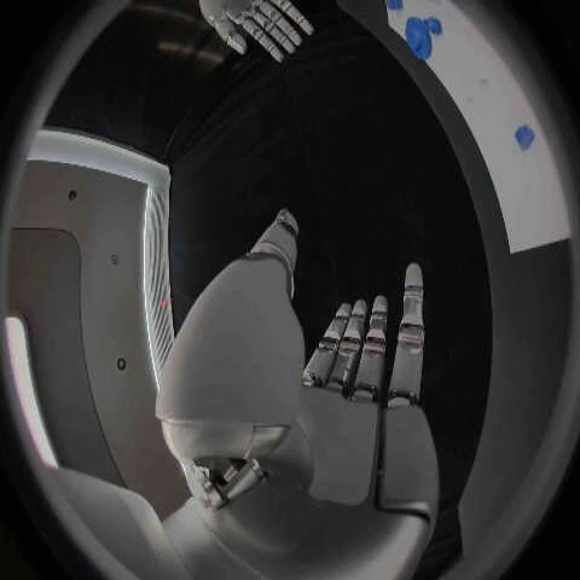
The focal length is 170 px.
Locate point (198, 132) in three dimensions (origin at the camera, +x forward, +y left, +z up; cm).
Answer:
(104.8, 83.4, 111.6)

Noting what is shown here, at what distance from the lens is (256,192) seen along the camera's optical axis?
76.7 centimetres

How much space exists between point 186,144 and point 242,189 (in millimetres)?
981

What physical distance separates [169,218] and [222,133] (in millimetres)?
759

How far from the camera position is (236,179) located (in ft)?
2.813

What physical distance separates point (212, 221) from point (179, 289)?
529 millimetres

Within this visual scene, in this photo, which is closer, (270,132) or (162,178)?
(270,132)

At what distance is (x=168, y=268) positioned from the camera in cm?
118.7

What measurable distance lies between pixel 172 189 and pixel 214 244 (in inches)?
34.88

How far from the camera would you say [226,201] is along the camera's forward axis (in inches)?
34.87

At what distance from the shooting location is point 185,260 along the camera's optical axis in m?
1.057

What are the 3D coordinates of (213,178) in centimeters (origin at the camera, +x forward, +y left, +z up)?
(94.1, 54.3, 60.9)

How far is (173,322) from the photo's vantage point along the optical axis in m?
1.150

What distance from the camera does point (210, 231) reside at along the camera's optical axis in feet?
3.078

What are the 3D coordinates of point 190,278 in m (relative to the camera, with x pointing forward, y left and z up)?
(1.031, 0.730, 0.067)

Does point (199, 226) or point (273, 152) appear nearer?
point (273, 152)

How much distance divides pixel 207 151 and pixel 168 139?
0.513 m

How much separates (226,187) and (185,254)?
0.516 metres

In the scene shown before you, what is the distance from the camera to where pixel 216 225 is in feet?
3.007

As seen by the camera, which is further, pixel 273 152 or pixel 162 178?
pixel 162 178

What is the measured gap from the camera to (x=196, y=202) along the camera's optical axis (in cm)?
101.1
